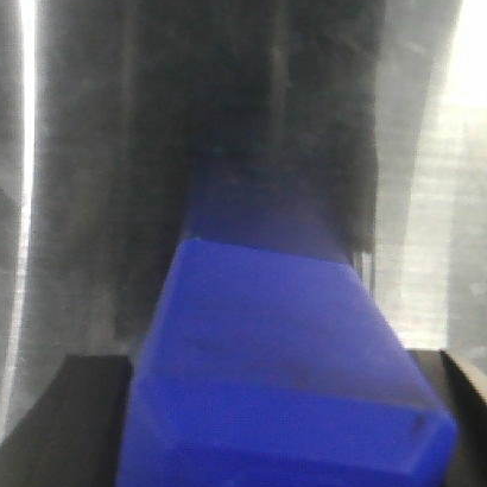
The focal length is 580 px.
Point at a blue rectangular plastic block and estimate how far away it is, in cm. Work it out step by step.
Location: (285, 418)
Edge pixels: (132, 385), (455, 432)
Span in pixels = sqrt((455 - 132)**2 + (432 - 385)**2) = 326 px
Physical span ~ 4.1 cm
Depth = focal length * physical span / span in pixels = 580 * 4.1 / 326 = 7.3 cm
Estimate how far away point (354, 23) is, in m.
0.135
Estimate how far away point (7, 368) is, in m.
0.151
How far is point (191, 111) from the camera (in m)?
0.138
